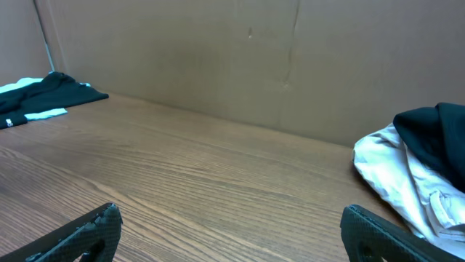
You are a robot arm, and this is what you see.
What is the forward (approach-axis) distance from the jaw tips to the dark cloth at (430, 126), in centimetres? Return JSON.
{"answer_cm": 26.3}
Left of the end effector or right of it, where's the dark cloth at (430, 126)? Return JSON.
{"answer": "right"}
